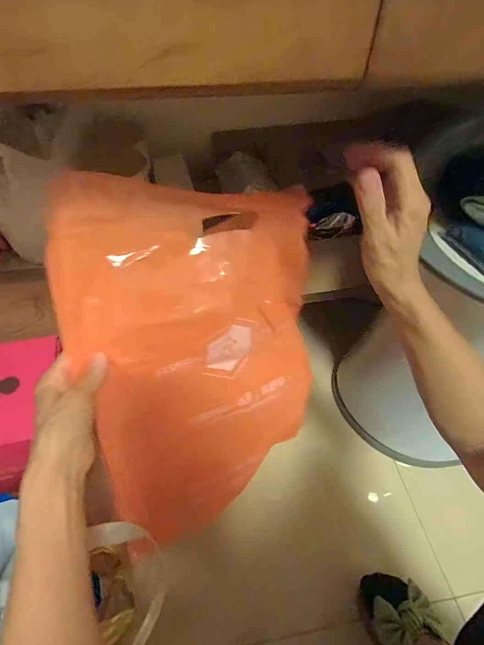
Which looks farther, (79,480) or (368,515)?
(368,515)

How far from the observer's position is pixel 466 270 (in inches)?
17.77

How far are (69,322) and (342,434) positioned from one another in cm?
59.6

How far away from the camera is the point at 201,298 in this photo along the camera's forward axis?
0.39 meters

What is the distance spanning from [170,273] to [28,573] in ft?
0.88

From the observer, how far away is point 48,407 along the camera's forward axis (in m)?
0.32

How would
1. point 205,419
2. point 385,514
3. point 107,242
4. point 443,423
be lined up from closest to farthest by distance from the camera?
point 107,242
point 443,423
point 205,419
point 385,514

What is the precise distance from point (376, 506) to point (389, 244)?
601 millimetres

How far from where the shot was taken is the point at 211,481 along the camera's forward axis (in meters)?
0.50

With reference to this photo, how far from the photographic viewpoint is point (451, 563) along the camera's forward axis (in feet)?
1.98

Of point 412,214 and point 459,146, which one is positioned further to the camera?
point 459,146

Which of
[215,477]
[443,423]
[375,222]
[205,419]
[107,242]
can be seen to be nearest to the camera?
[375,222]

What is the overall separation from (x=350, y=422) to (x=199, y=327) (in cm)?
48.4

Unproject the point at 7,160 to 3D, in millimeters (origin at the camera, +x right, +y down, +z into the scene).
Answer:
(-280, -193, 438)

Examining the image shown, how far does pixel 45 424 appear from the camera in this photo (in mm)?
309

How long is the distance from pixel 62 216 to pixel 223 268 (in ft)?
0.51

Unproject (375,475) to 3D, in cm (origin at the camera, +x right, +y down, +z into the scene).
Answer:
(26.2, 30.0, 72.0)

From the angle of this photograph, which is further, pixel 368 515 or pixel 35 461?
pixel 368 515

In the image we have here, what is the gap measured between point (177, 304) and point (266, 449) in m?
0.28

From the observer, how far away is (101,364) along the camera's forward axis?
0.36 m

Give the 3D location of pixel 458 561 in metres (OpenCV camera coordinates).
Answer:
(0.351, 0.388, 0.597)

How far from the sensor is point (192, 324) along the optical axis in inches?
15.71

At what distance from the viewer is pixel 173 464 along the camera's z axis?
1.523 ft
